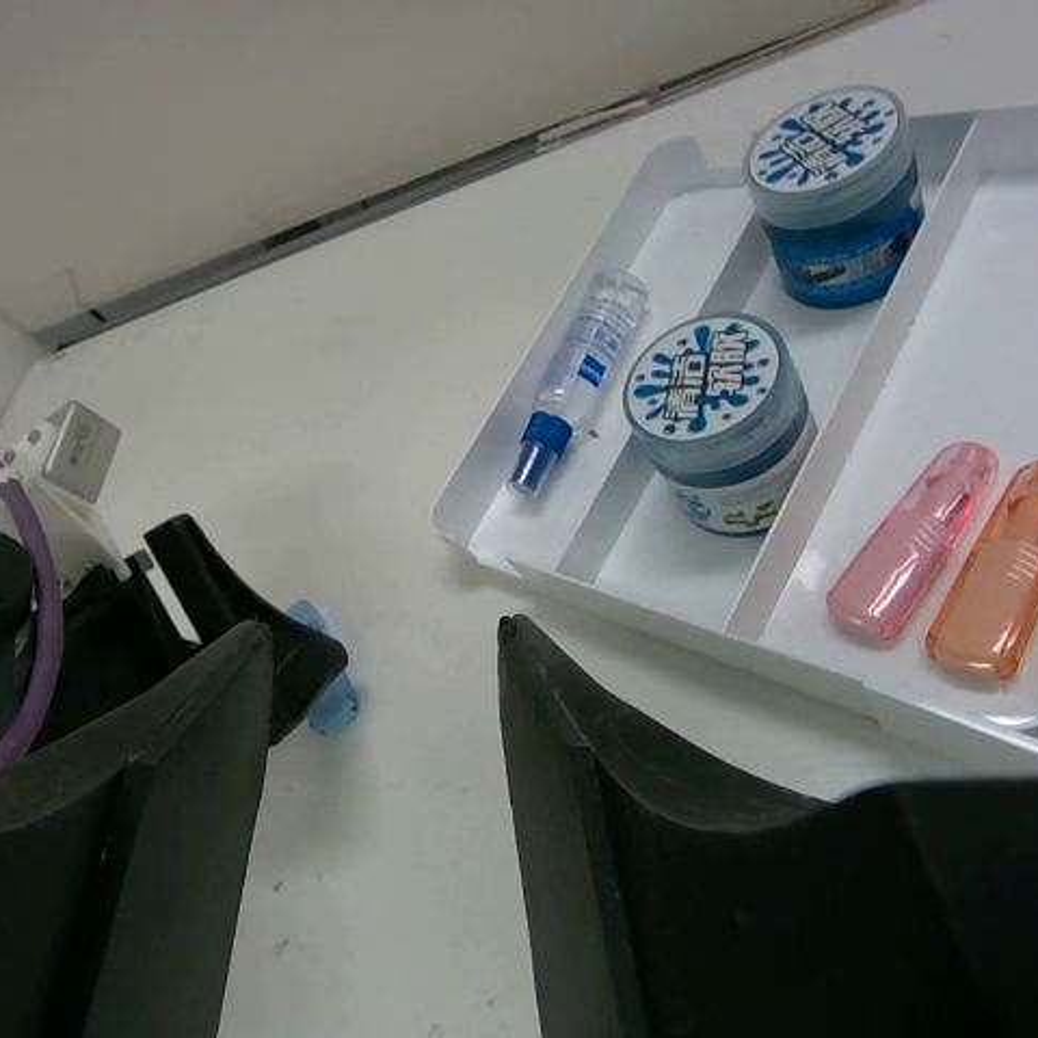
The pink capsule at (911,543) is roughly 26 millimetres across.
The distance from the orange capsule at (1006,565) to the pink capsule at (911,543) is 30 millimetres.
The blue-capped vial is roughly 31 millimetres across.
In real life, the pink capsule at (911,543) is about 86 millimetres long.
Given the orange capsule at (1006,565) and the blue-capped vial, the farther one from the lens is the blue-capped vial.
